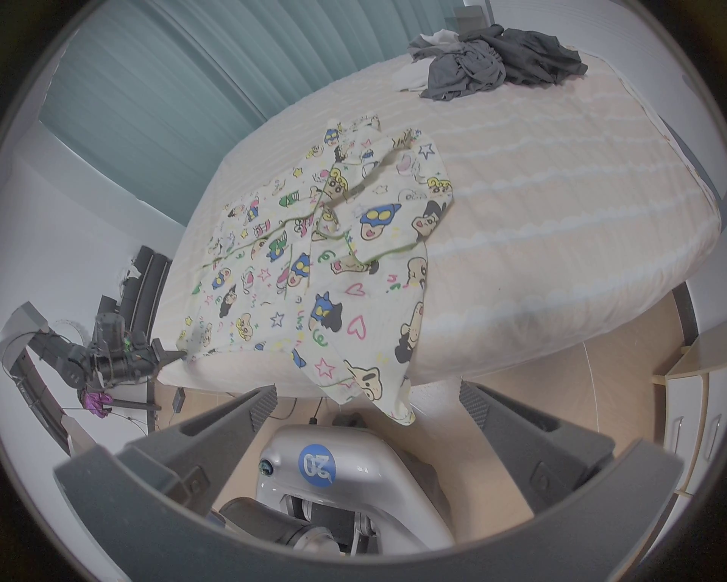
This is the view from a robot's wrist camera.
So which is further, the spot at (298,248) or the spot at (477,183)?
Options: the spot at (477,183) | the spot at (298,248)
the spot at (298,248)
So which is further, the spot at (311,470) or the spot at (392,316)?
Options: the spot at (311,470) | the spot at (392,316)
the spot at (311,470)
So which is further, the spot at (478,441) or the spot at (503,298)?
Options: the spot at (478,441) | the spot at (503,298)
the spot at (478,441)
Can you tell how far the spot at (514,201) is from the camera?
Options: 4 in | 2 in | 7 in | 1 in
7 in
